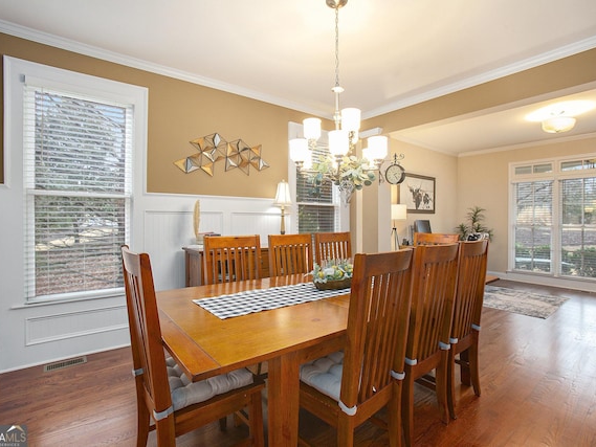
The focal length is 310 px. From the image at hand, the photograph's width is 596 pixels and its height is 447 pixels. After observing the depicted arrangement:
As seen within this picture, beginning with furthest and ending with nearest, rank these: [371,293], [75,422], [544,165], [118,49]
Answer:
1. [544,165]
2. [118,49]
3. [75,422]
4. [371,293]

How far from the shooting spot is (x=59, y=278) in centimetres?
267

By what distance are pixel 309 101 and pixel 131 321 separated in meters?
3.34

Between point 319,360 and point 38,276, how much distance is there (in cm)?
248

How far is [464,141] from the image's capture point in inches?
237

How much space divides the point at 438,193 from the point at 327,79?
4295 millimetres

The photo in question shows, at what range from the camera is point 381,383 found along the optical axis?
1.42 meters

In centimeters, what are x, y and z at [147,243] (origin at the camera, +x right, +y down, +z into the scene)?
(-148, 20, 304)

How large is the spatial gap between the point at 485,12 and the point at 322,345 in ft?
8.30

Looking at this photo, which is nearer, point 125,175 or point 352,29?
point 352,29

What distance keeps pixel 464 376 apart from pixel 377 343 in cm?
149

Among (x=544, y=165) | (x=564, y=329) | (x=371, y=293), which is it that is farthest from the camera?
(x=544, y=165)

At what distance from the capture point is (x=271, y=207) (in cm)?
391

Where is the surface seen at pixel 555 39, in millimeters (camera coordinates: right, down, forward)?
(2118, -1516, 2579)

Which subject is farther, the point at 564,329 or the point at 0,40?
the point at 564,329

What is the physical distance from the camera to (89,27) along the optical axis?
2.45 metres

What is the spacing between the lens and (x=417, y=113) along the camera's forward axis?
12.6ft

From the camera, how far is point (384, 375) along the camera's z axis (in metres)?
1.43

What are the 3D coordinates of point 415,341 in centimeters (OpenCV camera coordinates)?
(59, 59, 156)

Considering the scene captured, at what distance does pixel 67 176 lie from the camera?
8.81ft

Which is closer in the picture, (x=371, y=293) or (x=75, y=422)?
(x=371, y=293)

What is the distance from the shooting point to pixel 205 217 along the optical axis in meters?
3.38

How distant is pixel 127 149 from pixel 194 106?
84cm
